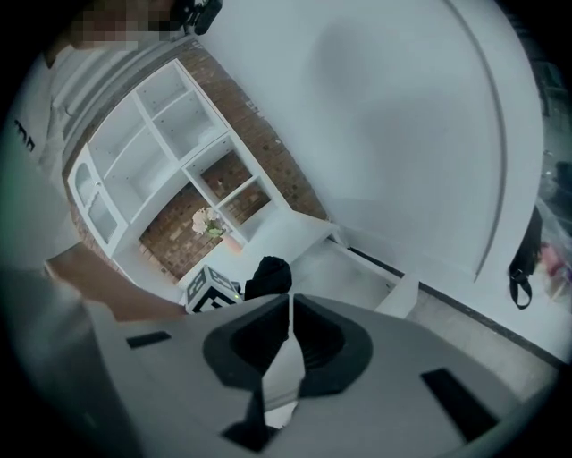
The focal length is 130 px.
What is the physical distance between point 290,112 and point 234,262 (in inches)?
32.64

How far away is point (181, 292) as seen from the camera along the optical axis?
77.1 cm

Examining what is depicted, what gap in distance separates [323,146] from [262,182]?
360mm

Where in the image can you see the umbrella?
(267,275)

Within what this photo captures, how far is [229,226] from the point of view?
63.6 centimetres

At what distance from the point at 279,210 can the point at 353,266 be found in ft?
1.726

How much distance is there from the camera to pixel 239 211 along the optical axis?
0.901 metres

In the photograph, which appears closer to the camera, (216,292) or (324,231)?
(216,292)

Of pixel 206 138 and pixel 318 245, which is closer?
pixel 318 245

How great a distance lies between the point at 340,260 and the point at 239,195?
0.765 metres

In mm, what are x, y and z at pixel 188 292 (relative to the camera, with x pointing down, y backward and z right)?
(113, -188, -177)

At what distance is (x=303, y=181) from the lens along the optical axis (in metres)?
1.017

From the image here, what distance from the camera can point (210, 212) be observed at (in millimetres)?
572

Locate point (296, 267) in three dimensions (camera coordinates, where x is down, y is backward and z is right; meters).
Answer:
(0.123, -0.408, 0.019)

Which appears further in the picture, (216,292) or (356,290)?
(356,290)

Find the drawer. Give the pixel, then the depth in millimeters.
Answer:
(363, 267), 293 millimeters

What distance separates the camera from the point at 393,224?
1.862 ft

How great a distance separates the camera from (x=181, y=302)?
640 millimetres

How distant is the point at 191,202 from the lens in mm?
781
